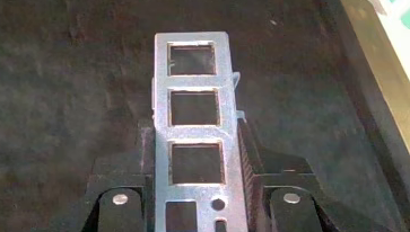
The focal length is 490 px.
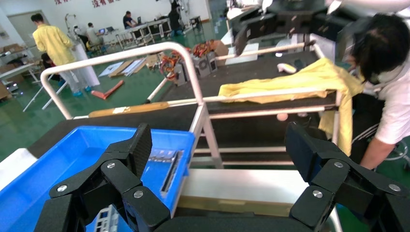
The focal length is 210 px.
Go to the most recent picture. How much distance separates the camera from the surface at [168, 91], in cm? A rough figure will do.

172

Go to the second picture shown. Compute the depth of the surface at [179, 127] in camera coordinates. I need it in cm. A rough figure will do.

80

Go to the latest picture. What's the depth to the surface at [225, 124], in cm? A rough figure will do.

182

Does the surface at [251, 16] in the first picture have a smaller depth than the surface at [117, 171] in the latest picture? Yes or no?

no

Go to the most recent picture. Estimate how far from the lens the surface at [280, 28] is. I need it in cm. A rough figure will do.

31

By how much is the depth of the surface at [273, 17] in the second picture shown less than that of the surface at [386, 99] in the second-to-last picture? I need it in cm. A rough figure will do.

5

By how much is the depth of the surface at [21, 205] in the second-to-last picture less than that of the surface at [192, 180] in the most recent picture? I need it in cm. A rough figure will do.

57

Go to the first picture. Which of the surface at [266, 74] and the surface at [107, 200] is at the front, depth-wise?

surface at [107, 200]

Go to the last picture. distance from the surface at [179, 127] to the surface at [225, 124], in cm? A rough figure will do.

106

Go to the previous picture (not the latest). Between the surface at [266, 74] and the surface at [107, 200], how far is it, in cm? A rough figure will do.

21

